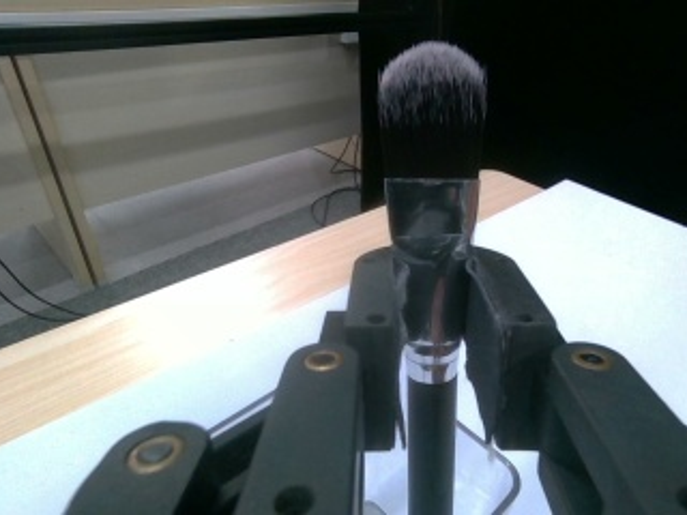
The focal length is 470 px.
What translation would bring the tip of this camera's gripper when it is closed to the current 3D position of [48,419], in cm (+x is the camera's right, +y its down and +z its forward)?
(-18.0, 8.1, 15.6)

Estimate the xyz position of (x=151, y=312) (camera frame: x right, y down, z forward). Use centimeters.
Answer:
(-13.4, 3.9, 34.1)

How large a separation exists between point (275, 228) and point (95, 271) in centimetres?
61.4

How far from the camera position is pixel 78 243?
1.333 metres

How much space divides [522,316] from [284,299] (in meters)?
0.292

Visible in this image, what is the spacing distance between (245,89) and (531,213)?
47.97 inches

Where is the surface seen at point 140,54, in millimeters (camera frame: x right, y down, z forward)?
(-506, -510, 1216)

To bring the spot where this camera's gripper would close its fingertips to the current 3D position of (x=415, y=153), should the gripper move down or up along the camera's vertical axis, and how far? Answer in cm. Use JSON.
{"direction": "up", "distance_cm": 2.5}

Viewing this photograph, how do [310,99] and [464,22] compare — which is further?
[310,99]

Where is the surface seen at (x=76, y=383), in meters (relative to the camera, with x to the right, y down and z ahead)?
(-0.156, 0.074, 0.288)

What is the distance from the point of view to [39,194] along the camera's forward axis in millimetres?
1203

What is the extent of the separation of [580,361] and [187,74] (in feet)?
4.678

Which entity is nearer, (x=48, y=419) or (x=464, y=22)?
(x=48, y=419)

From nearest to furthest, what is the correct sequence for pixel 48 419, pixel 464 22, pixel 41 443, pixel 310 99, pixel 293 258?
pixel 41 443
pixel 48 419
pixel 293 258
pixel 464 22
pixel 310 99

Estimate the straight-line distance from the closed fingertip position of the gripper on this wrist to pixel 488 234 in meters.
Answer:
0.306

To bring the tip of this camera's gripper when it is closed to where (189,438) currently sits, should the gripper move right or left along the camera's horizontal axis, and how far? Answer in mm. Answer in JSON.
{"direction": "left", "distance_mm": 40}

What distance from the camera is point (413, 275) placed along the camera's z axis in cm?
8.5

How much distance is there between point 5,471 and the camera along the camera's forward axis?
219mm

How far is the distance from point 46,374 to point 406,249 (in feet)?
0.952

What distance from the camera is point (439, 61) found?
0.074m

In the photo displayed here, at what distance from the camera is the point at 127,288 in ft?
4.791

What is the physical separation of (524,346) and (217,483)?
0.158 ft

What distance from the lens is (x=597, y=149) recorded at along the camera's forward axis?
95.7cm

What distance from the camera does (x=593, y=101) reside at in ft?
3.075

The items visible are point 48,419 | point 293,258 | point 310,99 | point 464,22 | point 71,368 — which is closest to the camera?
point 48,419

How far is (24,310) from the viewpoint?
1.332 meters

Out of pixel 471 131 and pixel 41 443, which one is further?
pixel 41 443
